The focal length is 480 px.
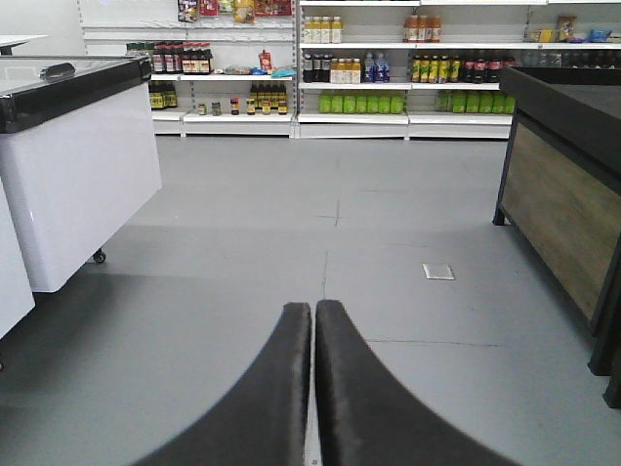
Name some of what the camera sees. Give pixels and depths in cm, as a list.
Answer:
- dark display stand (555, 214): 173.2 cm

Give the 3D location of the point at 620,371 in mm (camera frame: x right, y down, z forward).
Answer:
(823, 368, 1308)

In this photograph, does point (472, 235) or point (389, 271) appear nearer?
point (389, 271)

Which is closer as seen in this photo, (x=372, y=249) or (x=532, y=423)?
(x=532, y=423)

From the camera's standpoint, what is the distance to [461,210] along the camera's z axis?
2.566 meters

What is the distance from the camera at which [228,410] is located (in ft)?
0.239

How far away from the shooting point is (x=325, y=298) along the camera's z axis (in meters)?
1.819

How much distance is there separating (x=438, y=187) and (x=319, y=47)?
153.8cm

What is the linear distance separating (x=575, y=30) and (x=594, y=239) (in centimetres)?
300.6

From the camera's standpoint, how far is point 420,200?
8.796 feet

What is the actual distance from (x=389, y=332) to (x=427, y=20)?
2.870 meters

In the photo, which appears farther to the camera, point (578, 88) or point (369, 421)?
point (578, 88)

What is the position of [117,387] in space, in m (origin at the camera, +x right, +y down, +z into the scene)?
(-0.554, 0.443, 1.413)

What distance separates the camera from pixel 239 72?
12.523 feet

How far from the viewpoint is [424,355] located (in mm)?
1531

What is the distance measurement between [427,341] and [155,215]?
1.558 metres

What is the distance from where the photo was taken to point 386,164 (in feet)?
10.727

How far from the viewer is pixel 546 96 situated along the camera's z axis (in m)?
1.654
